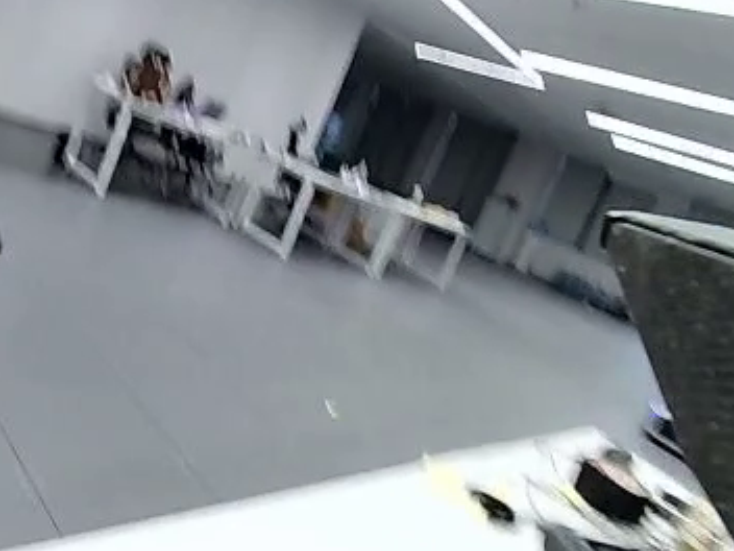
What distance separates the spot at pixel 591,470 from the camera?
957 millimeters
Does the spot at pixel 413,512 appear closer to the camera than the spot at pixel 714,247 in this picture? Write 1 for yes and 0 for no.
0
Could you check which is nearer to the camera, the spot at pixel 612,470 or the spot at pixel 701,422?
The spot at pixel 701,422
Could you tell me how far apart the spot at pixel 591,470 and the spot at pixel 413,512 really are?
349 millimeters
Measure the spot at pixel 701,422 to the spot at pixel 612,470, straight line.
984 millimeters
